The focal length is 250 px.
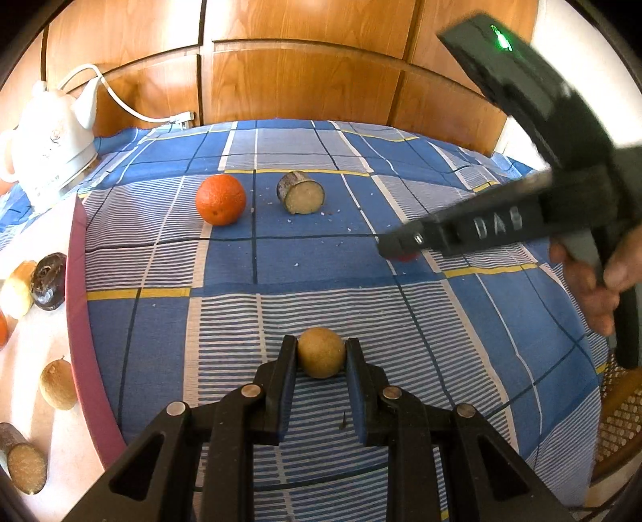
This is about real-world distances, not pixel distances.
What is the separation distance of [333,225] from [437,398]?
0.15 meters

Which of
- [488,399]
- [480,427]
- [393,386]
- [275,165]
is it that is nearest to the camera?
[480,427]

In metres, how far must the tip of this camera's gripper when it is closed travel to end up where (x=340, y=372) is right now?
0.02

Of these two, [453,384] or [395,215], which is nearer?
[453,384]

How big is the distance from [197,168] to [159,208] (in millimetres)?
80

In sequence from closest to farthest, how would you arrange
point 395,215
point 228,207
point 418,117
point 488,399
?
point 488,399 < point 228,207 < point 395,215 < point 418,117

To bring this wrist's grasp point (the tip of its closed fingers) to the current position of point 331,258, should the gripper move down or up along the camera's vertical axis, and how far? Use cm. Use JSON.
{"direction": "up", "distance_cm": 5.0}

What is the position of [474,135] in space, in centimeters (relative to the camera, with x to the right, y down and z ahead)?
(42.2, -39.3, 48.6)

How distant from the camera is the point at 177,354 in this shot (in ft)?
0.36

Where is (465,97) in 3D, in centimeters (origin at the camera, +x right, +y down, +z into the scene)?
(35.8, -44.5, 39.6)

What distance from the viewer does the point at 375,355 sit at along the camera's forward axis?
128 mm

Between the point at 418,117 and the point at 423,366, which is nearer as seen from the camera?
the point at 423,366

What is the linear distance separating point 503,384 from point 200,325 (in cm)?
19.3

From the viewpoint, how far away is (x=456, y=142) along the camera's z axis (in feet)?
1.64

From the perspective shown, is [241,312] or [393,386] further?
[241,312]

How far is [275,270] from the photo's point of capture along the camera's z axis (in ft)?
0.52

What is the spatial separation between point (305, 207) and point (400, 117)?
0.43 m

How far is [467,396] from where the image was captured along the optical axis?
0.11 metres

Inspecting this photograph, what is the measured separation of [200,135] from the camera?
0.30 m

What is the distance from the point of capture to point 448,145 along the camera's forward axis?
1.493 ft

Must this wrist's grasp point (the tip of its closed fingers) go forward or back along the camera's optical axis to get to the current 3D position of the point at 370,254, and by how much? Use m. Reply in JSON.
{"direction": "forward", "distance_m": 0.050}

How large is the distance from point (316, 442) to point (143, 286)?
137 mm

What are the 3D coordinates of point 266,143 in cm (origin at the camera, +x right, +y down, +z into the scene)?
(-7.1, -18.5, 29.4)

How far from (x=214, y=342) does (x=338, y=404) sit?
0.07 m

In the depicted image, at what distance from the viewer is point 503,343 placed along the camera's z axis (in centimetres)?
14.0

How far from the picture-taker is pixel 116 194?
0.619ft

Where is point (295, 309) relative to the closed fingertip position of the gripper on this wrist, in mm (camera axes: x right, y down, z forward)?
(-13, -18, 10)
